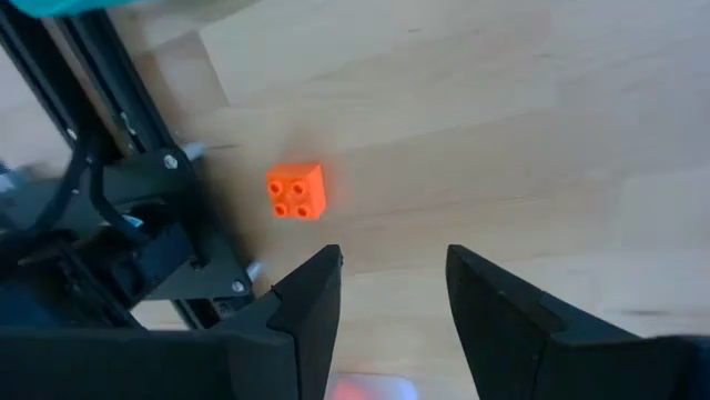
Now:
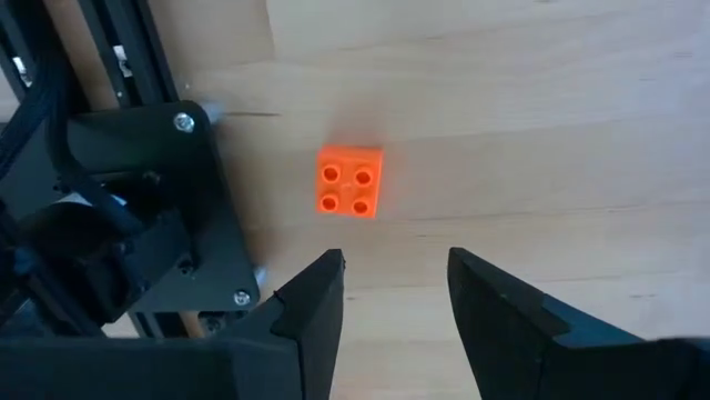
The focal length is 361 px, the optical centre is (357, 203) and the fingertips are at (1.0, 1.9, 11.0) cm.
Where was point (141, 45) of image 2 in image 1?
[138, 109]
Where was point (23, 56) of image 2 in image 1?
[72, 127]
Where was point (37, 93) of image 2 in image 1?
[80, 153]
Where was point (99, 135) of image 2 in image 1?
[123, 175]
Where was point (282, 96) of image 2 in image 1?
[241, 131]
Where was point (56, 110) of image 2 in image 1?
[93, 162]
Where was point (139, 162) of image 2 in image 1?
[149, 192]
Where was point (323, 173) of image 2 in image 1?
[270, 188]
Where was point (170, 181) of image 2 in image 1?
[171, 204]
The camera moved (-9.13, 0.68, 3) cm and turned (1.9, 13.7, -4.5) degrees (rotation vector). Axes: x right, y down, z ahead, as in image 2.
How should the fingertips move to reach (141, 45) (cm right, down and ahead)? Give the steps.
Match in image 1: (138, 109)
Lens distortion: small
With the camera's turn undone = (138, 109) rotated by (-1.9, -13.7, 4.5) degrees = (10, 80)
Parallax in x = 10 − 141 = -131 px
Pixels from centre = 10 − 357 = -347 px
Depth = (focal length × move right − pixels from centre × move ahead) ÷ parallax = (361 × (-9.13) − (-347) × 3) ÷ (-131) = (-3295.93 − (-1041)) ÷ (-131) = -2254.93 ÷ (-131) = 17.2 cm
Right of the camera ≈ -10.4 cm
Down from the camera ≈ -7.7 cm
Offset = (right, down, depth) − fingertips = (-10.4, -7.7, 17.2) − (1.0, 1.9, 11.0) = (-11.4, -9.6, 6.2) cm
Is that point where the fingertips would close? no
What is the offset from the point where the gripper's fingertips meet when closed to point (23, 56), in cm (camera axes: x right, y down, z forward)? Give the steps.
Match in image 1: (72, 127)
Lens distortion: small
With the camera's turn undone = (72, 127) rotated by (-1.9, -13.7, 4.5) degrees = (-92, 89)
Parallax in x = -92 − 23 = -115 px
Pixels from centre = -92 − 357 = -449 px
Depth = (focal length × move right − pixels from centre × move ahead) ÷ parallax = (361 × (-9.13) − (-449) × 3) ÷ (-115) = (-3295.93 − (-1347)) ÷ (-115) = -1948.93 ÷ (-115) = 16.9 cm
Right of the camera ≈ -15.8 cm
Down from the camera ≈ -7.0 cm
Offset = (right, down, depth) − fingertips = (-15.8, -7.0, 16.9) − (1.0, 1.9, 11.0) = (-16.8, -8.9, 5.9) cm
Is that point where the fingertips would close? no
